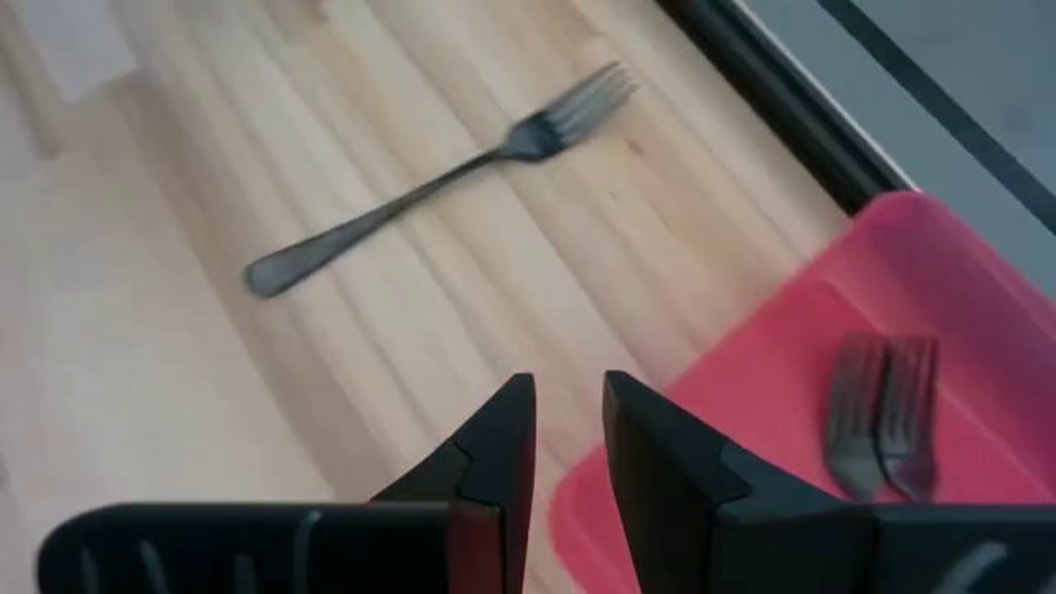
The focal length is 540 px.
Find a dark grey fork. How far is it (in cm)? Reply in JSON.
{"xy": [558, 126], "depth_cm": 27.0}
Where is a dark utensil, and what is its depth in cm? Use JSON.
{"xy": [908, 405], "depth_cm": 22.8}
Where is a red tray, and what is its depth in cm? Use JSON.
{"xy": [908, 278], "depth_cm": 22.9}
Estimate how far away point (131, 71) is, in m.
0.281
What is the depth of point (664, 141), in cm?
27.3
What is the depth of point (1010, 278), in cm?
19.1
